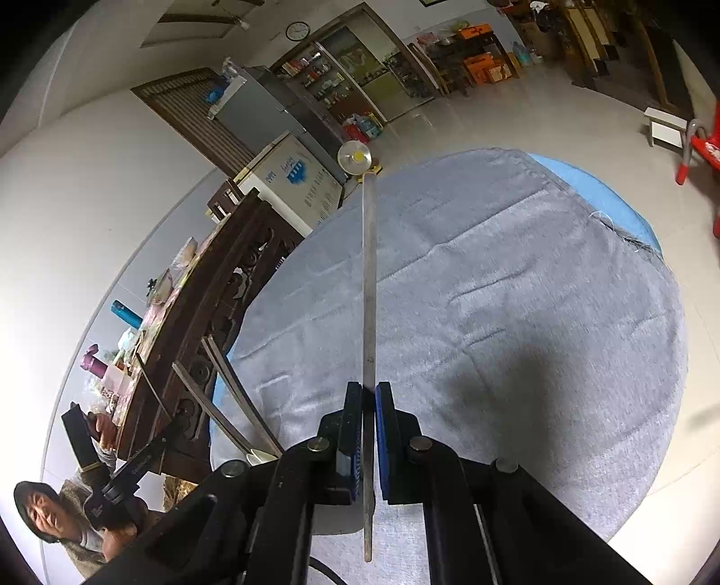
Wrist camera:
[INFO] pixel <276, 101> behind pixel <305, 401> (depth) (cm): 163.5
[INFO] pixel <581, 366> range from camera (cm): 19.5
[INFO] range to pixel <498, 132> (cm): 164.0
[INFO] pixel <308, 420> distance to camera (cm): 37.1
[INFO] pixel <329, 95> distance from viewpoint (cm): 329.8
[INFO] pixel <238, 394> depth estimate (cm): 20.1
